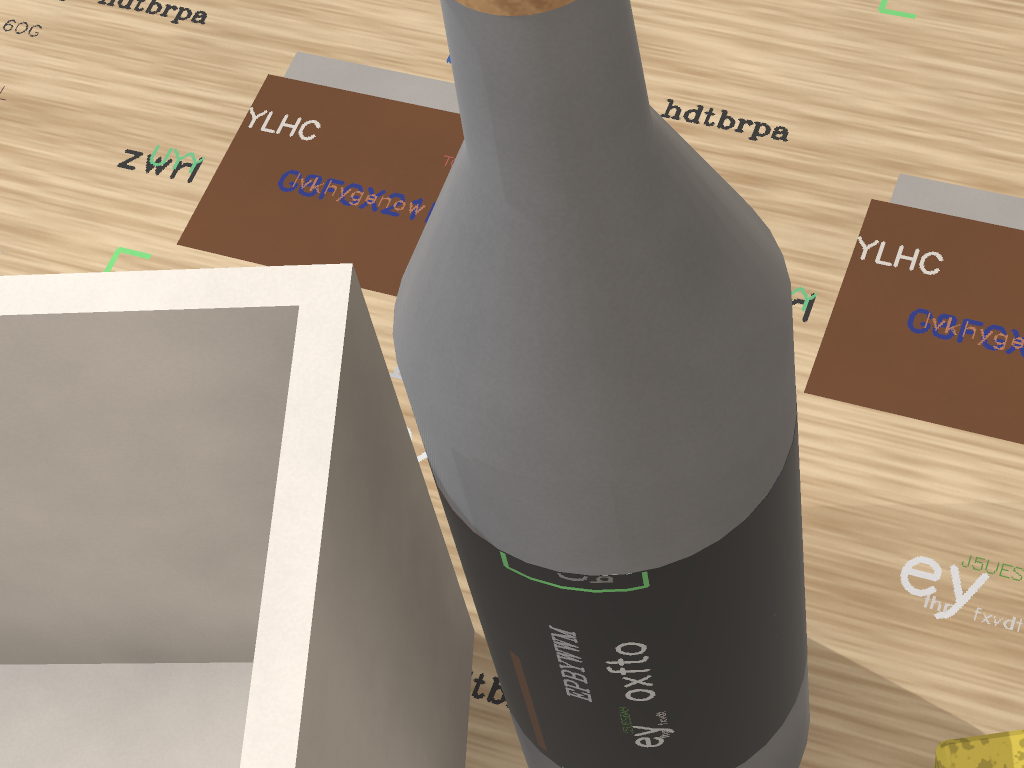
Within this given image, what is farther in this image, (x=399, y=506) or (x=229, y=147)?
(x=229, y=147)

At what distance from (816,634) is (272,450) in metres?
0.166

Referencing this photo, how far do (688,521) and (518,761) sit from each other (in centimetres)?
17.4

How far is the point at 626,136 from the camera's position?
13.80 inches

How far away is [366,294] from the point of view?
2.132 ft

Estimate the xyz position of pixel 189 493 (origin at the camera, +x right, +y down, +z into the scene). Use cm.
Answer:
(-7.6, 2.6, 50.7)

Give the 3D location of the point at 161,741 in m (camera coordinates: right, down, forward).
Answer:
(-0.093, 0.095, 0.575)

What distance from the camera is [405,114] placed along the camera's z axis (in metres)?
0.686

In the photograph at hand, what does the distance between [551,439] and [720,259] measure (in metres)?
0.044

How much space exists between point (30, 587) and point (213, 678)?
0.059m

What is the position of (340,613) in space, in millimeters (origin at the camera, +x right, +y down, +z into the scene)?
(-34, 45, 422)

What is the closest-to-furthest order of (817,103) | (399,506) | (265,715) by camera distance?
(265,715), (399,506), (817,103)

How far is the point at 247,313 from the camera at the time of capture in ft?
1.449

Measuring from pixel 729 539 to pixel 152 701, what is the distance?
0.219 metres

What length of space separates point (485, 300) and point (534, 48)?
6.1 cm

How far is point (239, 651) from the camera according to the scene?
579mm

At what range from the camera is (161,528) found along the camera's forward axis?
522 mm

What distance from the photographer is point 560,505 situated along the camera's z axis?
39.7cm

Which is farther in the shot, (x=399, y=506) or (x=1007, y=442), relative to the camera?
(x=1007, y=442)

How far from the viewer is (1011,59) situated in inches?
26.20

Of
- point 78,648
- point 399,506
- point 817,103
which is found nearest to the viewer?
point 399,506

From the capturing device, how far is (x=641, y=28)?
0.693m

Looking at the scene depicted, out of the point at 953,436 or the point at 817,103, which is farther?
the point at 817,103
